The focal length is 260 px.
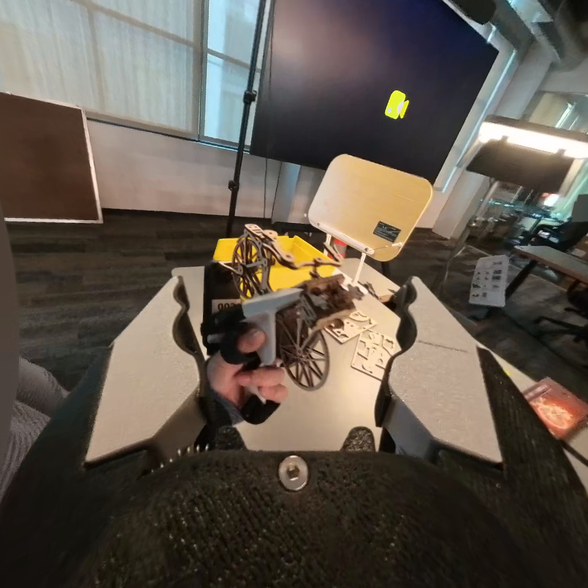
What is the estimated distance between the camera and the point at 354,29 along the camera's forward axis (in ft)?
4.33

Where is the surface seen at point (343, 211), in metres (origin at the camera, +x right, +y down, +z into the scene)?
(0.156, -0.258, 0.800)

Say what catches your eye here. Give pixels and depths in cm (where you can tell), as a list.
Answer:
- orange booklet (557,409): 57.0 cm
- yellow bin (288,253)
- tabletop (321,419): 44.5 cm

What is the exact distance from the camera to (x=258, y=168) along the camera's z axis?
2.89m

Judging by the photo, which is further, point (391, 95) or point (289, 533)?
point (391, 95)

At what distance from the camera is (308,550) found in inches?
1.61

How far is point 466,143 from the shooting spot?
4.49 m

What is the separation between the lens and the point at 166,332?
9.1 centimetres

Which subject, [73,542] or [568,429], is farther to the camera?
[568,429]

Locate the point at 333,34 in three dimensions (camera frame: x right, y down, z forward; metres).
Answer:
(0.204, -1.304, 1.293)

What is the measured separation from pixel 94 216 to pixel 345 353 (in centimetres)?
260.3

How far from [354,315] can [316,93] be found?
1348 millimetres

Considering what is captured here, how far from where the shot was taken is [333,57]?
1352 mm

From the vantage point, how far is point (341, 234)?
787 mm

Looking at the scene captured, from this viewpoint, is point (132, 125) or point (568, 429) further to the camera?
point (132, 125)

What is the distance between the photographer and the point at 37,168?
1969mm

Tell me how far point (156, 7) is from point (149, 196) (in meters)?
1.39

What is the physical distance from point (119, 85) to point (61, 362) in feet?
7.20
